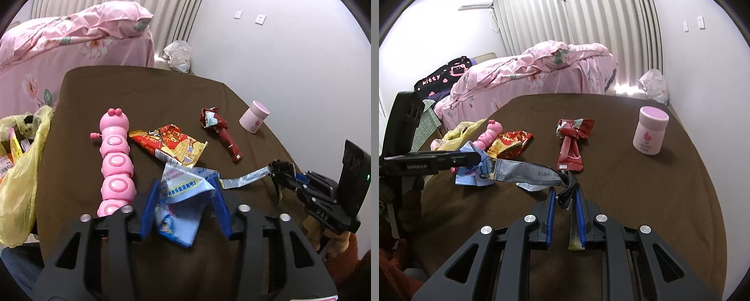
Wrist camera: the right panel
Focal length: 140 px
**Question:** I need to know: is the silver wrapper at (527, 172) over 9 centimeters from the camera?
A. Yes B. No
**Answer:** A.

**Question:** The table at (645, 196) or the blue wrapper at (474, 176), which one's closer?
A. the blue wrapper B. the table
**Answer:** B.

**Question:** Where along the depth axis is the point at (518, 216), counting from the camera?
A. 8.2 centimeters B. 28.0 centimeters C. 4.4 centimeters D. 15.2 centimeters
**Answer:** D.

